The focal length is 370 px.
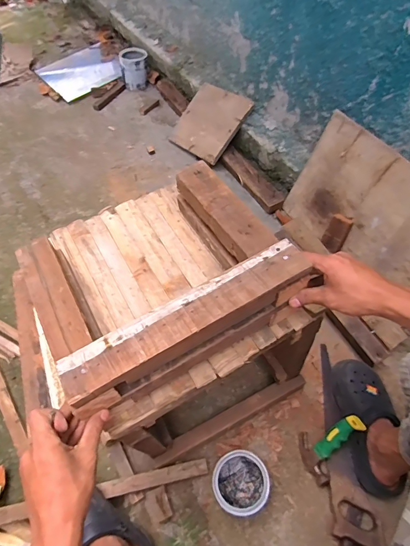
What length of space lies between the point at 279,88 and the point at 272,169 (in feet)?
0.793

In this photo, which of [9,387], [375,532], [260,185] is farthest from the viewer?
[260,185]

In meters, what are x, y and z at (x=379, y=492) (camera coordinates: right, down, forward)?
(0.356, 0.448, 0.753)

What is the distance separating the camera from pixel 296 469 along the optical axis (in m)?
0.821

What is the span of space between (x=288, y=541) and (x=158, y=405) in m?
0.491

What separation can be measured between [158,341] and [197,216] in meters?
0.256

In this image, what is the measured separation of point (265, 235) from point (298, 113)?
77.2cm

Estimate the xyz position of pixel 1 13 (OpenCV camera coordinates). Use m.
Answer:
(-1.147, -1.466, 2.084)

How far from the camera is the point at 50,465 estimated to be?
0.378 m

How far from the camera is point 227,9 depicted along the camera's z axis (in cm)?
116.9

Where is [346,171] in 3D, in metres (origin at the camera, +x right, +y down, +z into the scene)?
(0.386, -0.278, 1.009)

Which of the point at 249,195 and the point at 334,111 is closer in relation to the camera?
the point at 334,111

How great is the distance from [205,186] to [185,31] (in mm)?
1164

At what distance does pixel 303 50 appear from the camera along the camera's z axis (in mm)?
983

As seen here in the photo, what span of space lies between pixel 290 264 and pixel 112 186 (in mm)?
973

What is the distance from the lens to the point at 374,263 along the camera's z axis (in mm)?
1012

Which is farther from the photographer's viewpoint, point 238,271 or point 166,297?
point 166,297

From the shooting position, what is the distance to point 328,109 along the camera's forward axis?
1024 millimetres

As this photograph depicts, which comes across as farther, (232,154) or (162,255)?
(232,154)

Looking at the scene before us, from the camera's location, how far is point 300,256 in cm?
48.3

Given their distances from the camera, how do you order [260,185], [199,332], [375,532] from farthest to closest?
1. [260,185]
2. [375,532]
3. [199,332]

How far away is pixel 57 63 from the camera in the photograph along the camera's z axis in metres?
1.691

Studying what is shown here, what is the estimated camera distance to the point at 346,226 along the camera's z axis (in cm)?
103.1
